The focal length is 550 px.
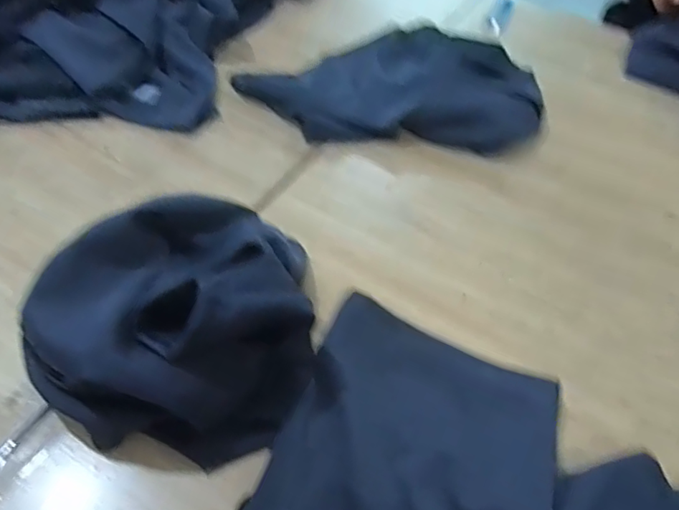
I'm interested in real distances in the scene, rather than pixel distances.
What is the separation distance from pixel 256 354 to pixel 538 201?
0.409 m

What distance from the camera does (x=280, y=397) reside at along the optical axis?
0.438m

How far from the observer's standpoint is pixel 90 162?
624mm

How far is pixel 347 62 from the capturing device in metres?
0.789

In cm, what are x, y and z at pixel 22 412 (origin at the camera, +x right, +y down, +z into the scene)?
(-25.7, 12.8, 43.1)

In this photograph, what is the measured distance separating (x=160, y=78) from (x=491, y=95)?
0.428 m

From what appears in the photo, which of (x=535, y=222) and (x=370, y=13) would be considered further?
(x=370, y=13)

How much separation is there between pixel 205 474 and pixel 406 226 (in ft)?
1.108

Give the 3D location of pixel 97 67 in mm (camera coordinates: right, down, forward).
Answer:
(-307, -238, 686)

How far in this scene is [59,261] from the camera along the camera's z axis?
1.370 ft

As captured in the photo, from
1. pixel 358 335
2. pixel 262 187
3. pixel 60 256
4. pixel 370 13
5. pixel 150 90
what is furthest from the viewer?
pixel 370 13

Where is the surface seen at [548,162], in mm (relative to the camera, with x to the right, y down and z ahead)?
(263, -116, 704)

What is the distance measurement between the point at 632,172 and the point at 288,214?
452 millimetres

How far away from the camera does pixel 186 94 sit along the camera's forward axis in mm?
701

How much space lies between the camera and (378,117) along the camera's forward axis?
68.8 centimetres

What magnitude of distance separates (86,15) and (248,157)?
319 mm

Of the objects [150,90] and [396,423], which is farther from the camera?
[150,90]

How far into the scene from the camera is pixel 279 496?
38.8 cm

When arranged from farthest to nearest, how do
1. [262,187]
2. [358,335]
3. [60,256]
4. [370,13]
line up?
[370,13]
[262,187]
[358,335]
[60,256]

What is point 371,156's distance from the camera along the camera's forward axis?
26.70 inches

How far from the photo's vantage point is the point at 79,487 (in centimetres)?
40.1

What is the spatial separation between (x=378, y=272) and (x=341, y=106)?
0.801ft
